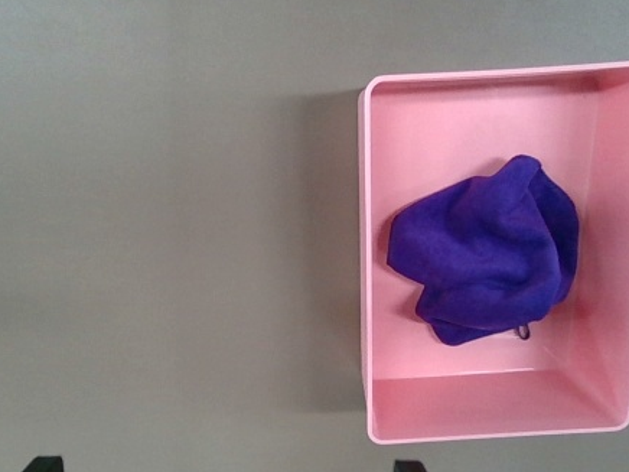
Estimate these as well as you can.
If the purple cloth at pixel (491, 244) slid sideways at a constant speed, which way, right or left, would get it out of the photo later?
Left
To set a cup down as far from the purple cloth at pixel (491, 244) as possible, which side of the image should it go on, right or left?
Left
